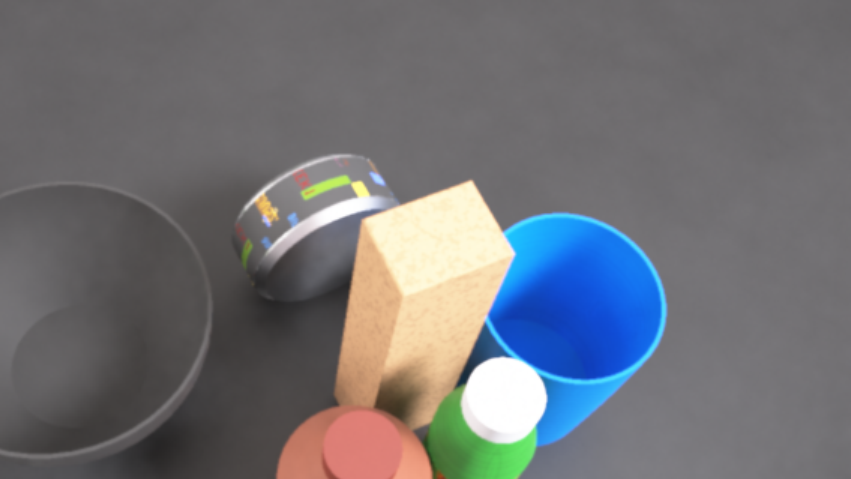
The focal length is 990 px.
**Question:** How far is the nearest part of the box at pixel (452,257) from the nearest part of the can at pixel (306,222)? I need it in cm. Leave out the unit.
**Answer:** 5.3

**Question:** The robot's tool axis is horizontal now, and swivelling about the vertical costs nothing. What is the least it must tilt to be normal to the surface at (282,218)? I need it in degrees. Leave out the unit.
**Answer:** 57

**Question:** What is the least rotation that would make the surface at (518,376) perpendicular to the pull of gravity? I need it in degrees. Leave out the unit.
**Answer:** 0

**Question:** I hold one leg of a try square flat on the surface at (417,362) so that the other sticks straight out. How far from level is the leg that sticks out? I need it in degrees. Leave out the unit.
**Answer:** 0

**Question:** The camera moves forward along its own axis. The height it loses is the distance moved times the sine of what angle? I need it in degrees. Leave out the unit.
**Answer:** 59

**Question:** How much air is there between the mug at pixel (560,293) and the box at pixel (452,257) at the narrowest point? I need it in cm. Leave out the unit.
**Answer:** 0.8

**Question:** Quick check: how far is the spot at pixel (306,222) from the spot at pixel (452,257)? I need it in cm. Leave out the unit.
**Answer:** 12.8

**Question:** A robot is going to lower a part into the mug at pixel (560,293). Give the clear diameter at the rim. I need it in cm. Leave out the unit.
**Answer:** 8.1

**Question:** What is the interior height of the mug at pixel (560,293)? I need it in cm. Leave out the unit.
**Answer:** 9.9

